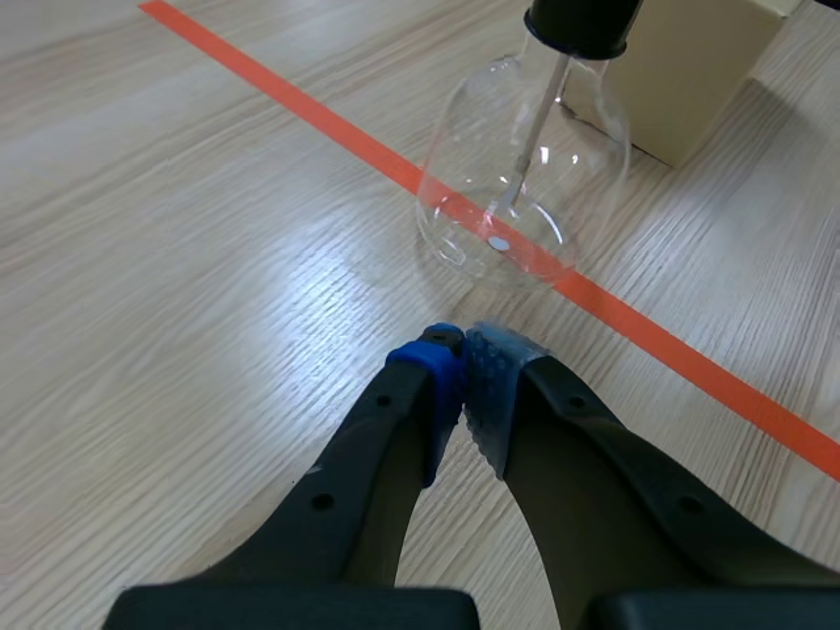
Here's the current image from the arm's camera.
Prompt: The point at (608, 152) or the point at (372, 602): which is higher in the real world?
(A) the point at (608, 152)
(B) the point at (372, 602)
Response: (B) the point at (372, 602)

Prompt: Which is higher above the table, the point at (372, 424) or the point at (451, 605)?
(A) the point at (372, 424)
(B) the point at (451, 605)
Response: (B) the point at (451, 605)

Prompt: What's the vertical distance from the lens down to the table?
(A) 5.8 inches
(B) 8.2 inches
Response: (B) 8.2 inches

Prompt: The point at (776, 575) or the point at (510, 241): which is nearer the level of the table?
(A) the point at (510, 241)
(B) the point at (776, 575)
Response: (A) the point at (510, 241)

